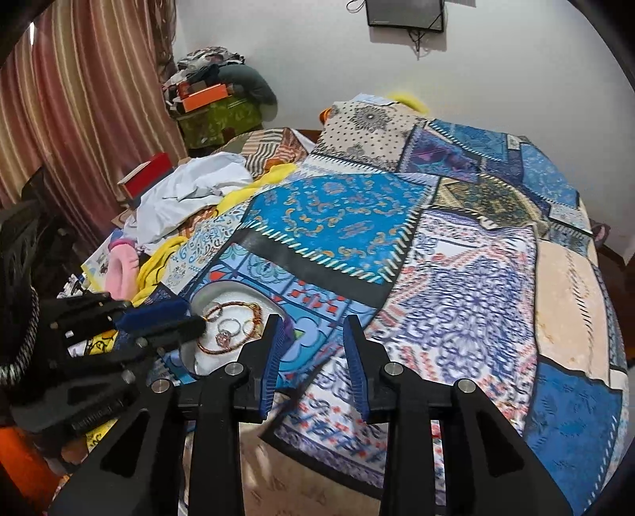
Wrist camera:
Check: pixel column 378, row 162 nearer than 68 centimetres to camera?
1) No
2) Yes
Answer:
2
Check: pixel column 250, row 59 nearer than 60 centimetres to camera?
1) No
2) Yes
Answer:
1
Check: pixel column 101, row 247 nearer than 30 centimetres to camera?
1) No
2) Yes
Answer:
1
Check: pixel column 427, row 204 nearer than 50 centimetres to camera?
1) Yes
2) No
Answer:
1
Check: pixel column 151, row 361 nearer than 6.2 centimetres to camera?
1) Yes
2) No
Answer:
2
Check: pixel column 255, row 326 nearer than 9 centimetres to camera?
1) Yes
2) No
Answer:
2
